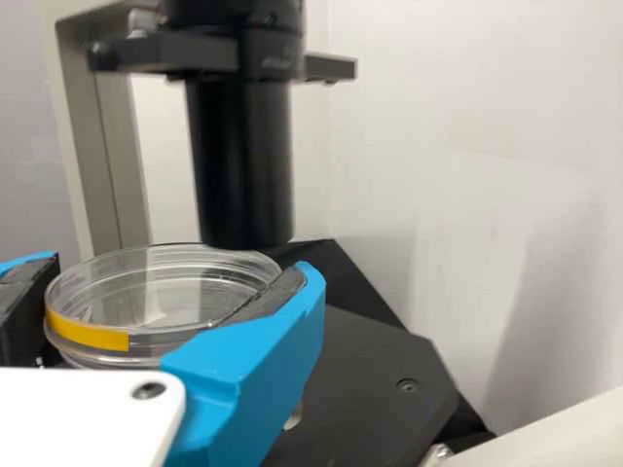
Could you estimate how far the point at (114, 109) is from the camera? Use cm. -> 29.5 cm
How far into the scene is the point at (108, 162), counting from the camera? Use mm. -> 300 mm
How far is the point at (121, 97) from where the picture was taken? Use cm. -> 29.6 cm
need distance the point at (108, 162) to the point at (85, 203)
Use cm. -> 3.2 cm
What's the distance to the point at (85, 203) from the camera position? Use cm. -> 29.3 cm
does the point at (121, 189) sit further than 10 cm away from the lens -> Yes
